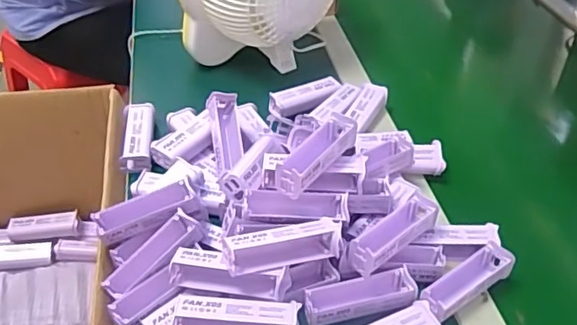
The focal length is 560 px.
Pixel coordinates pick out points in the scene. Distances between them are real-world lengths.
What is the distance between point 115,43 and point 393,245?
1017mm

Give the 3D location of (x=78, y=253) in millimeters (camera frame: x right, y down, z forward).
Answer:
(-315, 136, 842)

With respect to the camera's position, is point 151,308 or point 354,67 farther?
point 354,67

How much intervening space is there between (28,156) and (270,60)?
1.244 ft

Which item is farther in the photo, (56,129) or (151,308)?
(56,129)

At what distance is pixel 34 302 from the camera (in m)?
0.80

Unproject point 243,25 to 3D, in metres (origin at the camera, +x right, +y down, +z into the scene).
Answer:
(-0.060, -0.181, 0.742)

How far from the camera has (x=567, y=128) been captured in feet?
6.89

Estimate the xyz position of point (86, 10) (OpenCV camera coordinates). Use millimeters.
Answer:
(-459, -345, 1276)

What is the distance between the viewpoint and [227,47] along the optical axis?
81.2cm

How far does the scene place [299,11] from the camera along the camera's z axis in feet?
2.47

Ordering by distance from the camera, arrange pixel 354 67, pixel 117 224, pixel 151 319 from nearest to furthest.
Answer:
1. pixel 151 319
2. pixel 117 224
3. pixel 354 67

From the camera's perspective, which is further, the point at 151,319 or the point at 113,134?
the point at 113,134

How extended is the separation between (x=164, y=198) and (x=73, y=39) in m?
0.92

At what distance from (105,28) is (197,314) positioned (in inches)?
40.32

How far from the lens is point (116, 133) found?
69.2cm

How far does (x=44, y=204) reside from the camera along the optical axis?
0.86 m

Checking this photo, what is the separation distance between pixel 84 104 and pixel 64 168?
0.401 ft

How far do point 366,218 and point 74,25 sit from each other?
3.282ft

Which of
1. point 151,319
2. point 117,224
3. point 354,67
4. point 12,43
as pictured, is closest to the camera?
point 151,319

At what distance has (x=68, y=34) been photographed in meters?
1.31

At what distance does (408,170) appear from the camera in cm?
63.2

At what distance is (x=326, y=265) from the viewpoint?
0.52 m
